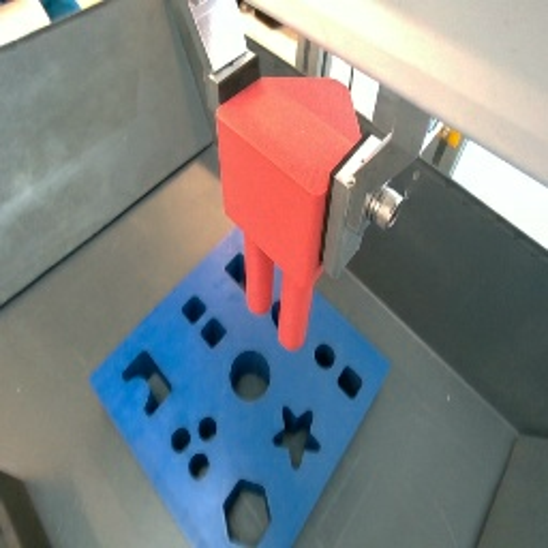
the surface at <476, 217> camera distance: 320 mm
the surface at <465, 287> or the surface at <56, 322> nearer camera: The surface at <465, 287>
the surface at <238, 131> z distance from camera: 124 mm
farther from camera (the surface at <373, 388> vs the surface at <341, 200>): The surface at <373, 388>
